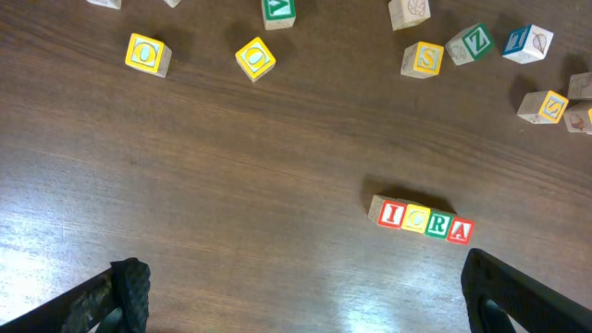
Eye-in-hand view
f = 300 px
Where do I need to move, side to side and up and down, to be pointing at the yellow-faced cube located at column 255, row 59? I need it in meters. Return JSON. Use signs: + is right and up.
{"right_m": -0.041, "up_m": 0.036}
Where do I need to move, side to side and up and down, to be pointing at the plain-topped wooden cube located at column 416, row 14? I need it in meters. Return JSON. Count right and up as positive.
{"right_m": 0.128, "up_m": 0.078}
Depth of the plain-topped wooden cube located at column 416, row 14 from the viewer? I need it in meters. Return JSON.
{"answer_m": 0.318}
